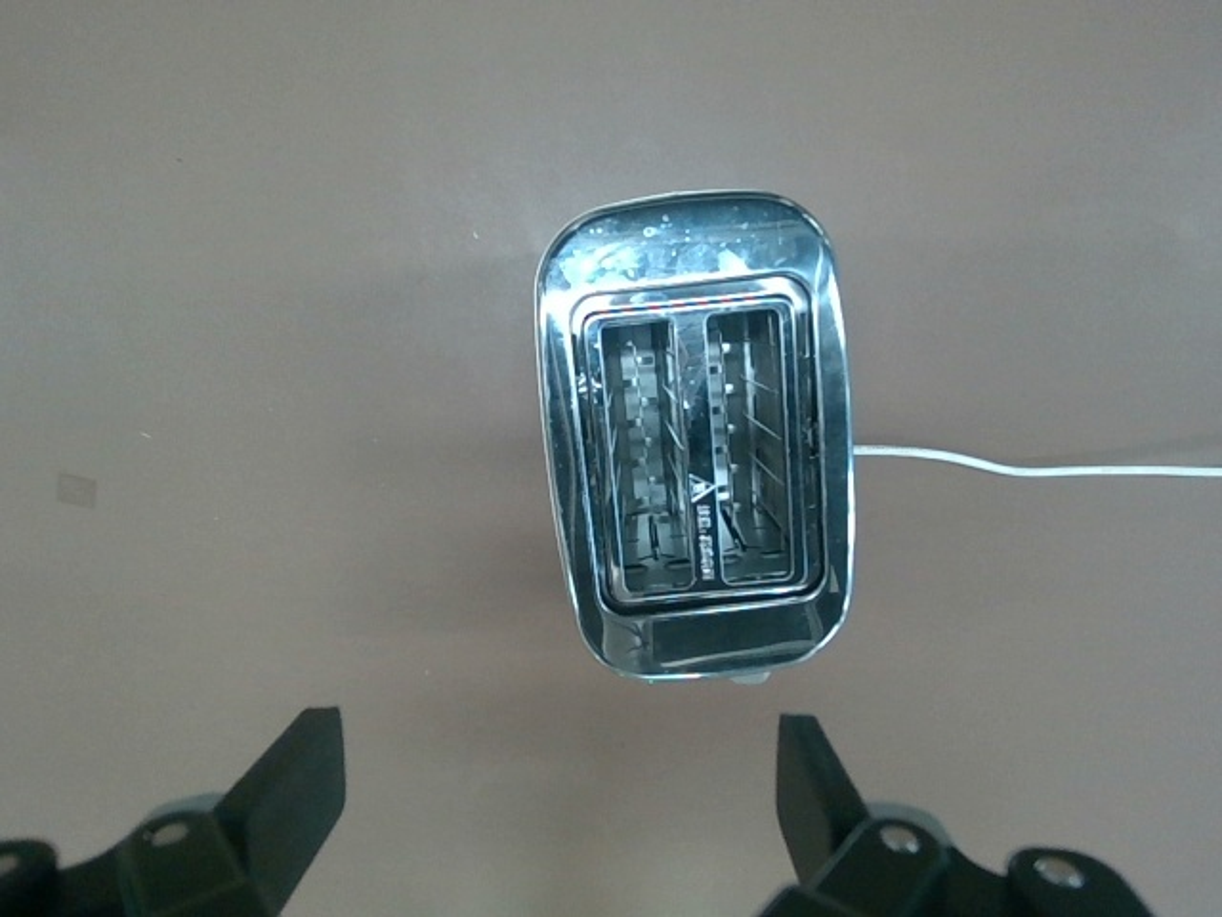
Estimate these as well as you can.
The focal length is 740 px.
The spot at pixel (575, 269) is 7.2 inches above the table.
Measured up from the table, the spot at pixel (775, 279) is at 7.3 inches.
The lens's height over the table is 21.6 inches.
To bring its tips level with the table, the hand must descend 15.7 inches.
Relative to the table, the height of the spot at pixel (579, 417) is 7.1 inches.
